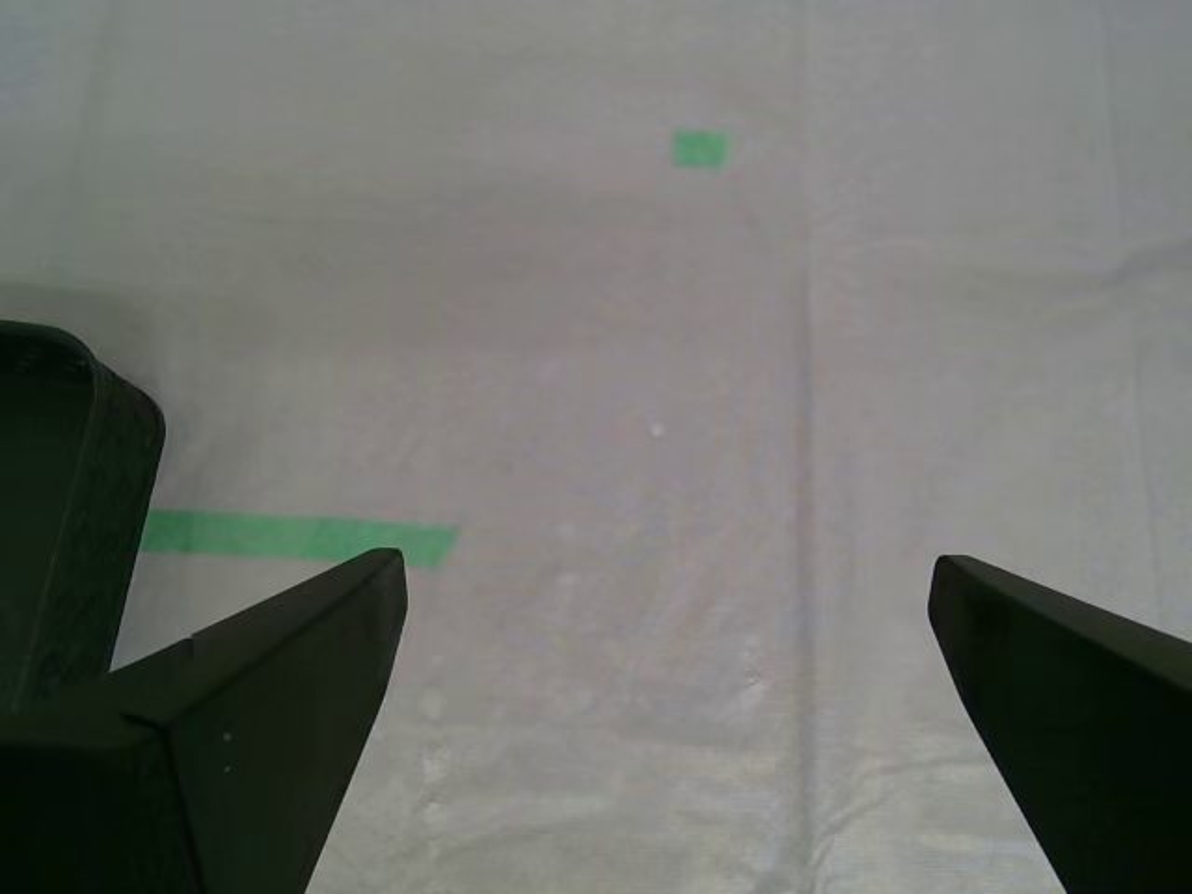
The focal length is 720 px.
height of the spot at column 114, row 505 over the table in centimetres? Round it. It's 3 centimetres up.
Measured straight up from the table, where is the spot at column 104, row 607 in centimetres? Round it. It's 2 centimetres up.
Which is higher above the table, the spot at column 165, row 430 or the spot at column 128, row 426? It's the spot at column 128, row 426.
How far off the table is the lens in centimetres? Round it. The camera is at 33 centimetres.
